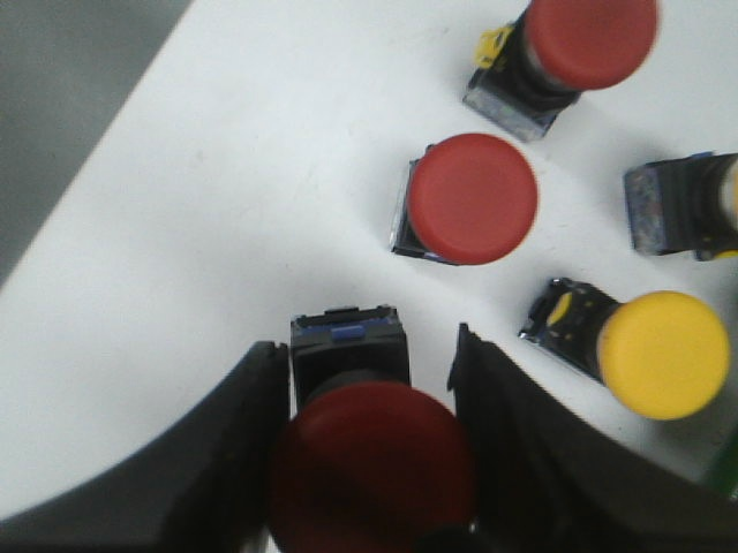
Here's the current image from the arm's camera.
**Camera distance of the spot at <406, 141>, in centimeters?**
23.7 cm.

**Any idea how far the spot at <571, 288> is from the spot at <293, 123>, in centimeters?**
12.7 cm.

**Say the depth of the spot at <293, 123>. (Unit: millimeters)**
233 mm.

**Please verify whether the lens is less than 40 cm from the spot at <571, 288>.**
Yes.

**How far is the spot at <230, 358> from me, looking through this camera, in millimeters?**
232 mm.

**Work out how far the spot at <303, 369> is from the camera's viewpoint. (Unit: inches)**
5.2 in.

